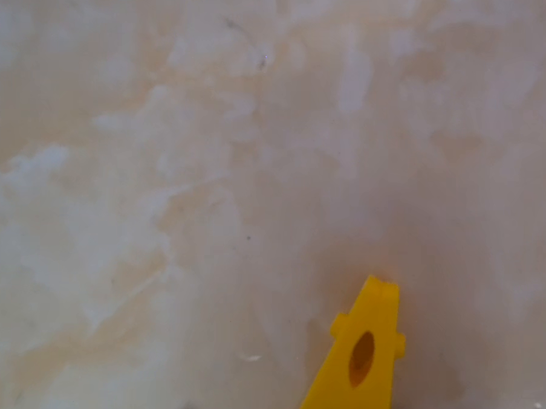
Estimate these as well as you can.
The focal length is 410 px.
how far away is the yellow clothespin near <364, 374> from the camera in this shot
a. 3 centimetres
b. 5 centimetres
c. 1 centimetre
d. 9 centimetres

d.

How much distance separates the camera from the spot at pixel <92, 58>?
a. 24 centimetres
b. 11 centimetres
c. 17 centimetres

b.

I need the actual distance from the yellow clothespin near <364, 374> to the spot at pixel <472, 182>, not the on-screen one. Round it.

5 centimetres

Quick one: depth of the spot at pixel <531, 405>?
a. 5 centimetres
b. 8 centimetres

b.

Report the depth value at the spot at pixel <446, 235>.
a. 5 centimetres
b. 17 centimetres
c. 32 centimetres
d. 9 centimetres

d.

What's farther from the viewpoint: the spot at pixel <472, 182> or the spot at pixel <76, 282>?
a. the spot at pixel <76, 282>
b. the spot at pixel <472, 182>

a.

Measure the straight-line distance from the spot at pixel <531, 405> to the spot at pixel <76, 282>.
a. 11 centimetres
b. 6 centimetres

a.

